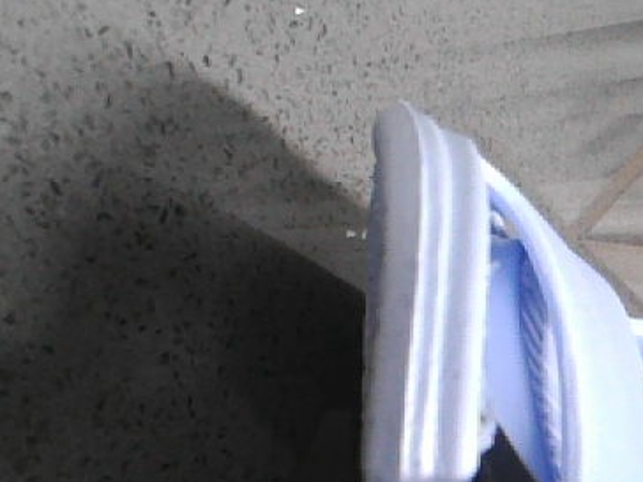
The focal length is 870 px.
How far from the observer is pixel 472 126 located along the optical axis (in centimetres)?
32.8

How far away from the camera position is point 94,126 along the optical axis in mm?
164

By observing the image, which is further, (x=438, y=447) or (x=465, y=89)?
(x=465, y=89)

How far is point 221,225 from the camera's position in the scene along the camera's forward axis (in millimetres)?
194

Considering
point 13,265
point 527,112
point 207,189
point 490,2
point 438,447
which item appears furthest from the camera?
point 527,112

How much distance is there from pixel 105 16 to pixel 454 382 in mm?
106

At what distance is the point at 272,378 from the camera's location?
207mm

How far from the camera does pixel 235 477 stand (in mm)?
193

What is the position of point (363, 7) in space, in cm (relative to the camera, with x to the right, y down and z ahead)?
(1.2, -6.9, 25.6)

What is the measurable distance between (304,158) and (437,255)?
0.12 meters

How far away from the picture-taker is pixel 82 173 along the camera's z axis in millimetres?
161

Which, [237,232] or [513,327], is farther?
[237,232]

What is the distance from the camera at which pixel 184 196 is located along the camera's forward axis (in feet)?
0.60

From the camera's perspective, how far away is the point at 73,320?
0.16 m

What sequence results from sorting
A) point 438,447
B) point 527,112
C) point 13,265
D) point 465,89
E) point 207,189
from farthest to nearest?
point 527,112, point 465,89, point 207,189, point 13,265, point 438,447

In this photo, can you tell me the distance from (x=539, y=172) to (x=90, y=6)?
278mm

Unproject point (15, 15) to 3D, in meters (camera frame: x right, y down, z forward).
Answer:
(-0.050, -0.037, 0.150)

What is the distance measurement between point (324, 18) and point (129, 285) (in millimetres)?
103

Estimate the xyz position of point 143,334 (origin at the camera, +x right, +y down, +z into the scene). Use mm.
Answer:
(-34, 18, 171)

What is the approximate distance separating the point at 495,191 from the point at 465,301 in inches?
2.34

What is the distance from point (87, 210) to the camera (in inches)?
6.34

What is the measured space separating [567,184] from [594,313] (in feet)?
0.99

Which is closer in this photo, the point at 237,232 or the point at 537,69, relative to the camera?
the point at 237,232
